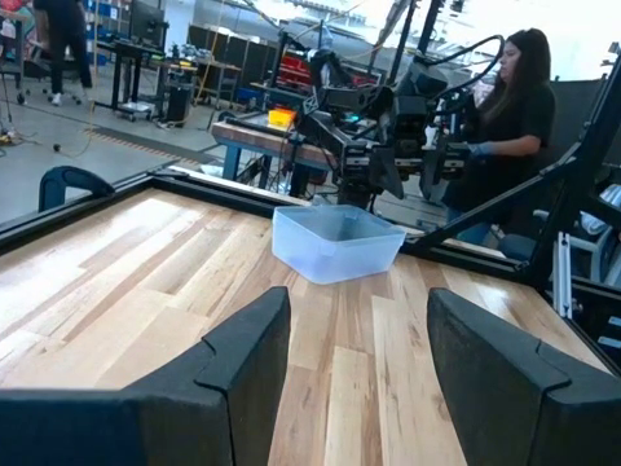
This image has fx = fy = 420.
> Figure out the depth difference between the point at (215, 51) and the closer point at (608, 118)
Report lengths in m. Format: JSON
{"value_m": 4.080}
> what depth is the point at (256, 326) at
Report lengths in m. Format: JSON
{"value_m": 0.080}
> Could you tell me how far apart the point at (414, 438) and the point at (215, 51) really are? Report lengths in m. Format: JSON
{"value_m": 5.052}
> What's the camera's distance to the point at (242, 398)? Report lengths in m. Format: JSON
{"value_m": 0.063}
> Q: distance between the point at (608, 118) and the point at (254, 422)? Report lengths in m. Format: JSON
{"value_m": 0.794}
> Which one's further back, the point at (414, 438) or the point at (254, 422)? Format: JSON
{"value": "point at (414, 438)"}
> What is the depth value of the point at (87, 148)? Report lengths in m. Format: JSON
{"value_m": 4.128}
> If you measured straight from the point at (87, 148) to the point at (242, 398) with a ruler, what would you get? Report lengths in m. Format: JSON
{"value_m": 4.678}
